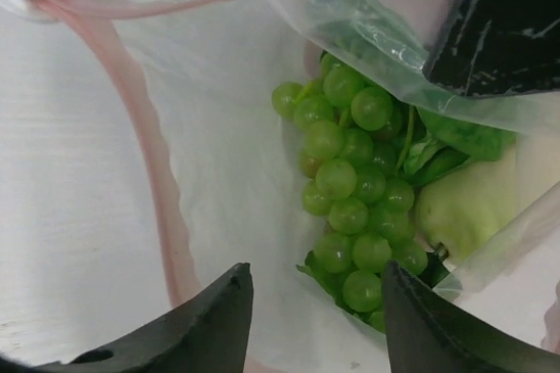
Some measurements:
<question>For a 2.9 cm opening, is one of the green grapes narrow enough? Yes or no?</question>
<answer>Yes.</answer>
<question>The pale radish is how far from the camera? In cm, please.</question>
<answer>About 23.5 cm.</answer>
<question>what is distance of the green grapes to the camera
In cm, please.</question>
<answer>About 20.6 cm.</answer>
